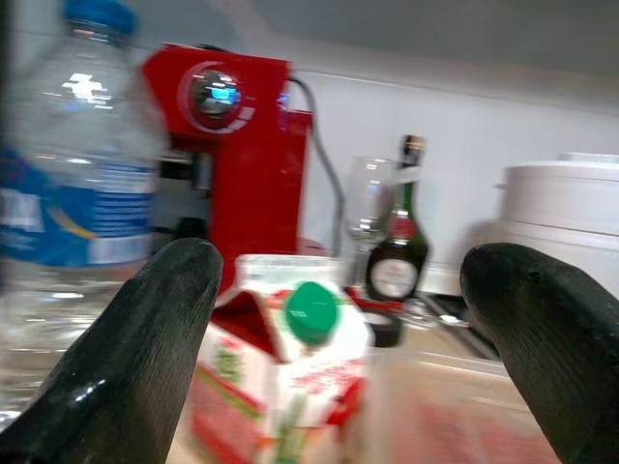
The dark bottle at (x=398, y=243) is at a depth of 53.2 centimeters.
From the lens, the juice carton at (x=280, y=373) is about 16.2 centimeters away.
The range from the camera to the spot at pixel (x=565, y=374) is 6.7 centimeters.
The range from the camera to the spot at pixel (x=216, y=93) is 40.4 centimeters.
